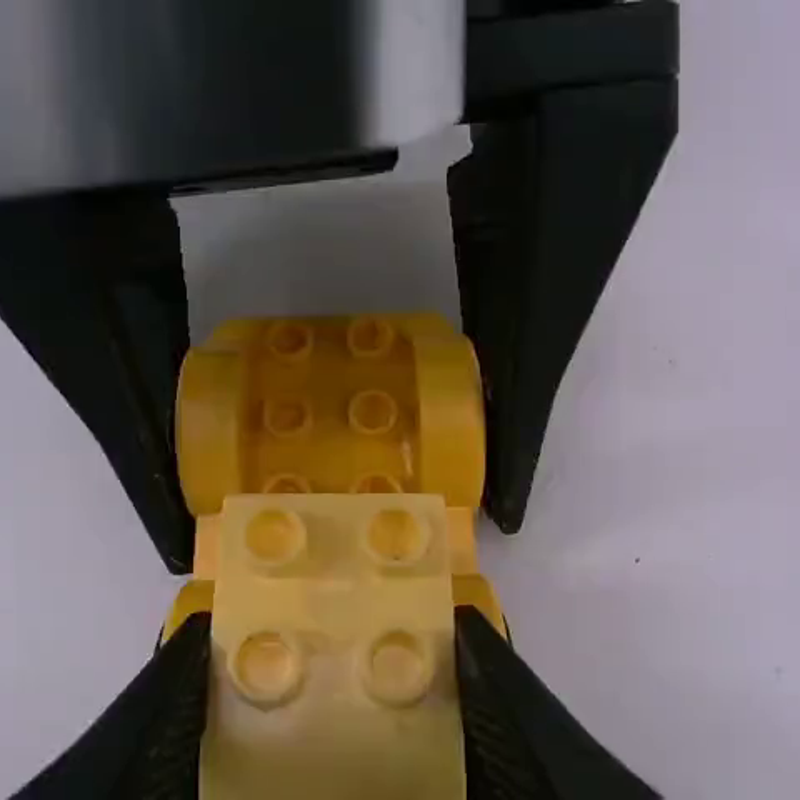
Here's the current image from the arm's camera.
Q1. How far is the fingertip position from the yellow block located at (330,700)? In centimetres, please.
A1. 1.3 centimetres

